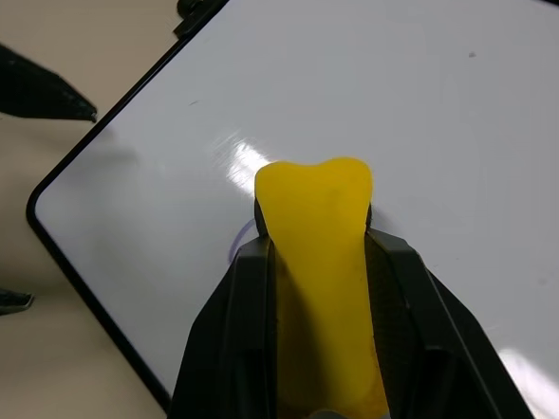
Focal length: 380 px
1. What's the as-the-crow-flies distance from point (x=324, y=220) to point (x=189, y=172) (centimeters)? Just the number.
7.4
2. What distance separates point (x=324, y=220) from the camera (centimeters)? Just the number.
9.9
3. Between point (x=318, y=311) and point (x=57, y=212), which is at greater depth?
point (x=57, y=212)
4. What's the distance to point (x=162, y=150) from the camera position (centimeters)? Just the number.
15.8
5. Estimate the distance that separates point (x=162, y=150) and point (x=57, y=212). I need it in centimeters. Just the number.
5.4
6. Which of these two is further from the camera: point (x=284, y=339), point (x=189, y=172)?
point (x=189, y=172)
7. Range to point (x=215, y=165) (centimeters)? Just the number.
15.0
